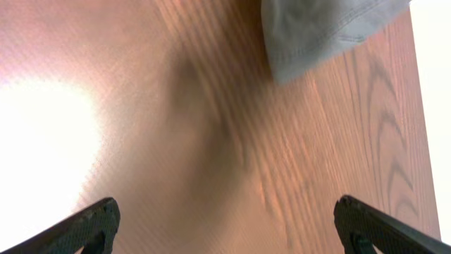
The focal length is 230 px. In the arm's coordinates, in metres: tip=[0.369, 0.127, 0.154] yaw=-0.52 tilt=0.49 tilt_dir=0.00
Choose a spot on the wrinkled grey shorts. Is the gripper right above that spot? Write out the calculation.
Wrinkled grey shorts: at (313, 28)
Going straight down, the gripper lands at: (161, 128)
Gap right in the picture ≈ 0.161 m
Gap up in the picture ≈ 0.105 m
Picture right, in the arm's axes = (cos(yaw), sin(yaw)) = (cos(-0.52), sin(-0.52)) = (0.868, -0.497)
Picture up, in the arm's axes = (-sin(yaw), cos(yaw)) = (0.497, 0.868)
Move = gap right × picture right + gap up × picture up = 0.161 × (0.868, -0.497) + 0.105 × (0.497, 0.868) = (0.192, 0.011) m
Goal = tip + move = (0.369, 0.127) + (0.192, 0.011) = (0.561, 0.138) m
Length of the move = √(0.192² + 0.011²) = 0.192 m
Lined up (within 0.02 m)? 0.192 ≥ 0.02, so no
